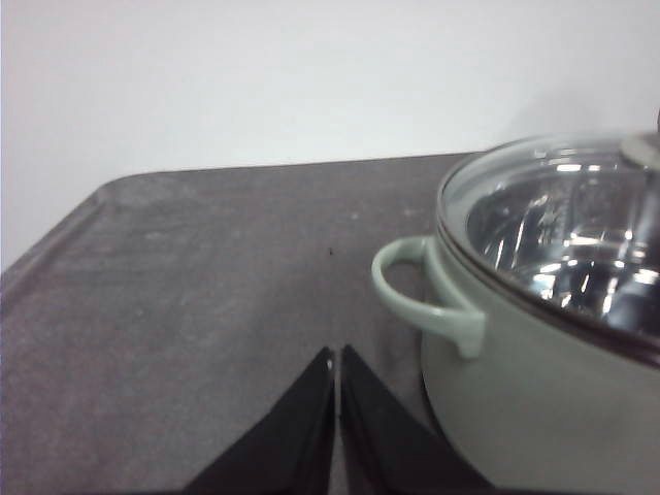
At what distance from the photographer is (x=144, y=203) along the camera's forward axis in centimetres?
65.6

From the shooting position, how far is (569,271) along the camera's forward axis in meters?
0.342

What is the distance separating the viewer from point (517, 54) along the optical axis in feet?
2.232

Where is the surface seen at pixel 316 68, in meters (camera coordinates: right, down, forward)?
(-0.040, -0.260, 0.686)

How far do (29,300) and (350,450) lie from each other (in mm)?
472

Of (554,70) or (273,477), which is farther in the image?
(554,70)

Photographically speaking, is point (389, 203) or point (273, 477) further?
point (389, 203)

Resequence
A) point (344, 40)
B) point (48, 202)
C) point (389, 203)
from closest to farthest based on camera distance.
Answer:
point (389, 203) < point (344, 40) < point (48, 202)

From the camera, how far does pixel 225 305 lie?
1.413 feet

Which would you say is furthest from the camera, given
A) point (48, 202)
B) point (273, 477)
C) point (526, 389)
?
point (48, 202)

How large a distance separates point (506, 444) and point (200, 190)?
0.579 m

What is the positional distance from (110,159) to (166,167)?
0.277ft

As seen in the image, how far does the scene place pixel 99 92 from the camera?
0.694 meters

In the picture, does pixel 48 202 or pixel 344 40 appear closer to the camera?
pixel 344 40

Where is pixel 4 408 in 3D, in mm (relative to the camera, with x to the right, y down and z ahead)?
(-243, 117, 336)

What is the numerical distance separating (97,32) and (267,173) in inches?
11.84

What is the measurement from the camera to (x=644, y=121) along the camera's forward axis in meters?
0.737

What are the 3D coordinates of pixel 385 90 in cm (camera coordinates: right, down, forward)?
(6.3, -23.5, 70.3)

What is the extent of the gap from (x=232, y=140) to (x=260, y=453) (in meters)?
0.708

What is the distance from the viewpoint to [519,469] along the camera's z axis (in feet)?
0.692

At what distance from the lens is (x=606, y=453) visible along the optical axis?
0.565ft

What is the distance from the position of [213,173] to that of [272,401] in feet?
1.626

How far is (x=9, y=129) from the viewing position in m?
0.709
